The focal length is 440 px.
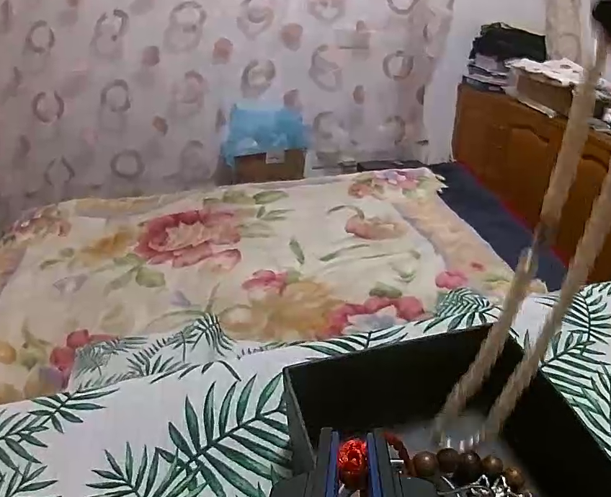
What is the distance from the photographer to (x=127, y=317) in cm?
79.1

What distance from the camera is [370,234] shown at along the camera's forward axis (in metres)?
1.07

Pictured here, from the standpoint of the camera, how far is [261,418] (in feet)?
0.82

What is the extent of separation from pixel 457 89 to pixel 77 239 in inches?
74.95

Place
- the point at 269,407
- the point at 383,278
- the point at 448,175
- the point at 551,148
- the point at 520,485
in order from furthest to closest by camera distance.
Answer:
the point at 551,148 > the point at 448,175 > the point at 383,278 > the point at 269,407 > the point at 520,485

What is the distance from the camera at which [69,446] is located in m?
0.23

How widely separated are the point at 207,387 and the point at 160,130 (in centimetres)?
181.3

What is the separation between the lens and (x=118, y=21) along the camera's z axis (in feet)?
5.22

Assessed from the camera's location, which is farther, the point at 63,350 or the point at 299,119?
the point at 299,119

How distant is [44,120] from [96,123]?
25.1 centimetres

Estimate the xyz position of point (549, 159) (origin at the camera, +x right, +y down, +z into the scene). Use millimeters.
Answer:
(944, -391, 1551)

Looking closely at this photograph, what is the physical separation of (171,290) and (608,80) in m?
1.96

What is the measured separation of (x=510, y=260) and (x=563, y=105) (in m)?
0.93

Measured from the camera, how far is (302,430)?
17.8 cm

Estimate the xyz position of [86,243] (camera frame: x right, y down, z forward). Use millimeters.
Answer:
(-560, -34, 1044)

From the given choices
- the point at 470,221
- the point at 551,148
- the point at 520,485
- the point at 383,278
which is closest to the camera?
the point at 520,485

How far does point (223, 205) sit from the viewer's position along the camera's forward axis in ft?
4.01

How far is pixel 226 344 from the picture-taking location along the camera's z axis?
0.69m

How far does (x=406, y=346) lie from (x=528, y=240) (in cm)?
96.9

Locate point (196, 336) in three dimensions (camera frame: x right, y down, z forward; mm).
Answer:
(-171, 131, 664)

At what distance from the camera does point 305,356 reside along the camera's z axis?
0.29 m

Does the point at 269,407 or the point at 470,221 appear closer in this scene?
the point at 269,407

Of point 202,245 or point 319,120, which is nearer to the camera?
point 202,245
